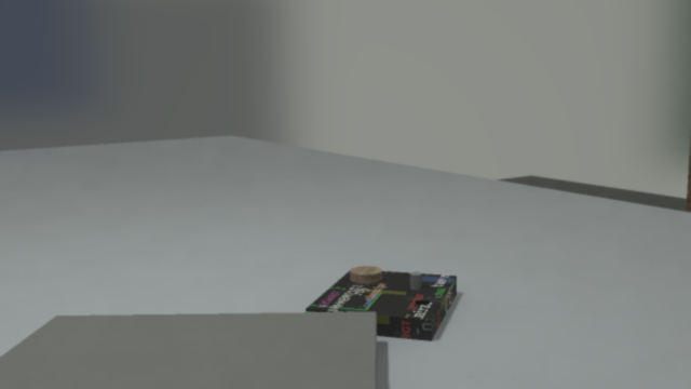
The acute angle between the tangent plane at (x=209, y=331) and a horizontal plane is 0 degrees.
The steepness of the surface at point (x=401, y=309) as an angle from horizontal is 0 degrees.
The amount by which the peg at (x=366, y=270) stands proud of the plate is 0.006 m.
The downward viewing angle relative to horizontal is 10 degrees.
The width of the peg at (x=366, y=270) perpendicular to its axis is 0.022 m.
